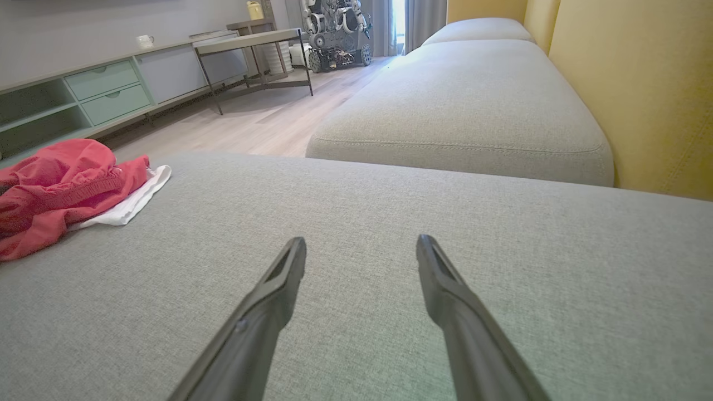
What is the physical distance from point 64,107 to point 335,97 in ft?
5.387

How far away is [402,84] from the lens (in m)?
0.683

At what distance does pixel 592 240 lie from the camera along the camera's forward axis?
7.74 inches

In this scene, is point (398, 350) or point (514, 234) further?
point (514, 234)

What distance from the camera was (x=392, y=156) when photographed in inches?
19.70

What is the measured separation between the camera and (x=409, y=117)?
1.710 ft

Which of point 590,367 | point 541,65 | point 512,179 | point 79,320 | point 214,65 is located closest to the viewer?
point 590,367

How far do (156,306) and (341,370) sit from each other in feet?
0.491

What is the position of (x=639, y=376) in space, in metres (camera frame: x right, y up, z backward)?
(0.136, -0.074, -0.124)

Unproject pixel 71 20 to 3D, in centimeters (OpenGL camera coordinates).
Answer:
(-182.8, 129.3, -160.5)

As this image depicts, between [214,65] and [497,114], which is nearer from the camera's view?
[497,114]

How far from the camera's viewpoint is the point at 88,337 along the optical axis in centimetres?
18.5

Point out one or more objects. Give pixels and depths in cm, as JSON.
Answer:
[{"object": "yellow backrest", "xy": [629, 83], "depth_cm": 42.3}]

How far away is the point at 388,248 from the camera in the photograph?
21.2 centimetres

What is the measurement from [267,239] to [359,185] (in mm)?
119

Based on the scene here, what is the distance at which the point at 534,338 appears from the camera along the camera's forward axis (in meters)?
0.145

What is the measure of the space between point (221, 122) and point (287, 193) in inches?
75.81

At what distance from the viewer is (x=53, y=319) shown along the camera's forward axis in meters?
0.203
